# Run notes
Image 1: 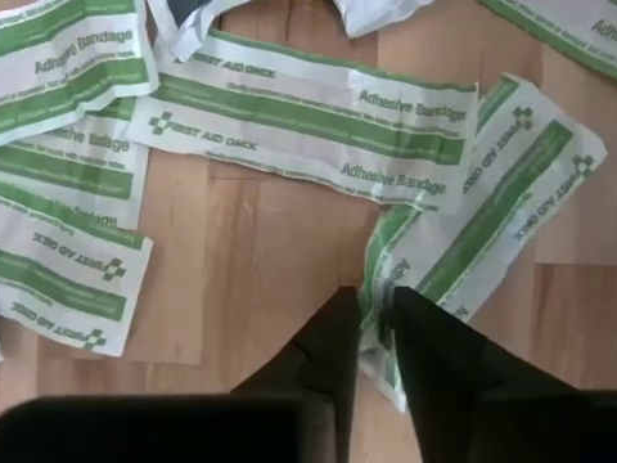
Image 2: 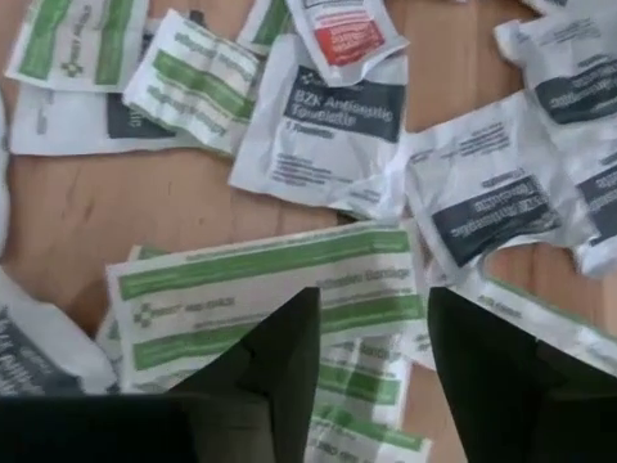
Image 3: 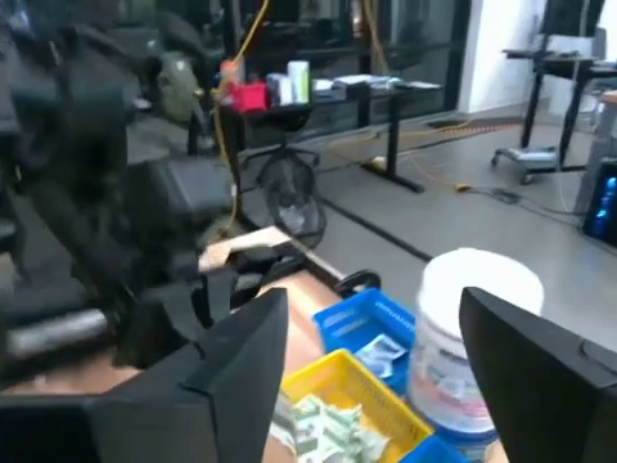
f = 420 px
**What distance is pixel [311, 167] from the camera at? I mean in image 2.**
126 millimetres

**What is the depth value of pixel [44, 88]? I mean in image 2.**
130 millimetres

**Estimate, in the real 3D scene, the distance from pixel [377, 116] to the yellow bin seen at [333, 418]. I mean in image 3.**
4536 millimetres

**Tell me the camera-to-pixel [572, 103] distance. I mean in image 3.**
3060 millimetres

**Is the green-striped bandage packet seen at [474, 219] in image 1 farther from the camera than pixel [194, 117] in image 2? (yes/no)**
no

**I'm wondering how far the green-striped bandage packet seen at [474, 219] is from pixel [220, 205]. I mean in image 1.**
67 millimetres

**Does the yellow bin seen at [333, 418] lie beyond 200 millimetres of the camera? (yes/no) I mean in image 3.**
yes

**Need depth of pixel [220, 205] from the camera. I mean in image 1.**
113 millimetres

